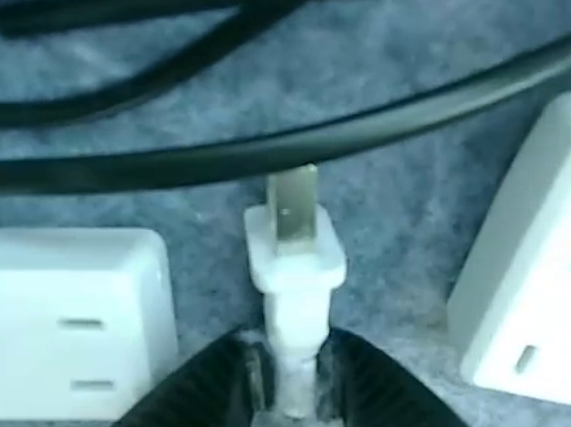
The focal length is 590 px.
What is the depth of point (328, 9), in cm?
9.5
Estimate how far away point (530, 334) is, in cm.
10.1
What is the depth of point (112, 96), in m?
0.099
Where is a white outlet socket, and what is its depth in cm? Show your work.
Location: (30, 323)
Endpoints: (38, 229), (38, 419)
Size in pixels = 419 - 229 = 190 px
Actual size ≈ 3.6 cm
Distance = focal length * actual size / size in pixels = 590 * 3.6 / 190 = 11.2 cm
